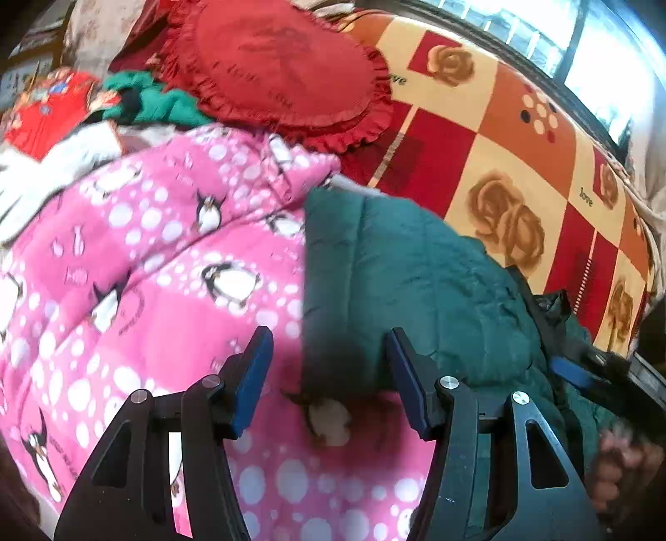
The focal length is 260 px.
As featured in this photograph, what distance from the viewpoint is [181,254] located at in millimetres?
212

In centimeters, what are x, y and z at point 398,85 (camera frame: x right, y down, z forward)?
(13.8, -37.8, 40.4)

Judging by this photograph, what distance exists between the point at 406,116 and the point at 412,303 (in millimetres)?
437

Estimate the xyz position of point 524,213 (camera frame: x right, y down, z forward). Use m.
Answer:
(0.374, -0.114, 0.380)

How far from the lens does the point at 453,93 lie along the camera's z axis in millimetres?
378

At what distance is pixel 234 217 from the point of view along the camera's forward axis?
0.28 m

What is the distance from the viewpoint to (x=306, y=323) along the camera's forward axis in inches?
5.69

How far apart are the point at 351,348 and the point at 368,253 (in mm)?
60

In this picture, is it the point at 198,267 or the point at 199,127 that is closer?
the point at 198,267

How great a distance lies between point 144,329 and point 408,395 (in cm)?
16.8

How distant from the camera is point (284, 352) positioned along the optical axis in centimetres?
17.4

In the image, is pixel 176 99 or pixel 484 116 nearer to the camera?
pixel 176 99

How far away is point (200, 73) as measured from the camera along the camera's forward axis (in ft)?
0.76

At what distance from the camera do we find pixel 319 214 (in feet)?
0.60

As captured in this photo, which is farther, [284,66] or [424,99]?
[424,99]

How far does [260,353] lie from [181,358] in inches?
3.34

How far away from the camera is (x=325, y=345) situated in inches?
5.31
